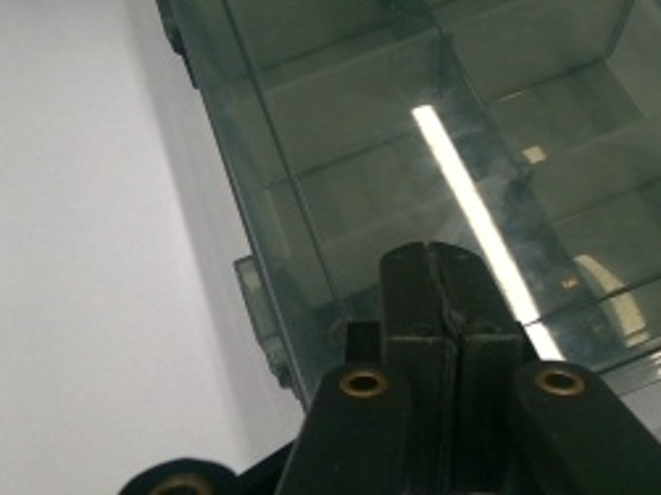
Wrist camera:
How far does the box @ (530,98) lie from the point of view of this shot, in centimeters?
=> 18.9
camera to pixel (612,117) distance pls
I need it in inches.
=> 7.1
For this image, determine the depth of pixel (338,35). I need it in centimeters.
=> 20.9
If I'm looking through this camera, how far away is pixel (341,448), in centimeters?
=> 6.1
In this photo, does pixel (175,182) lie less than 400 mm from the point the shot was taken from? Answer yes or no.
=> Yes
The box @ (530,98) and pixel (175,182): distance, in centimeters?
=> 12.4
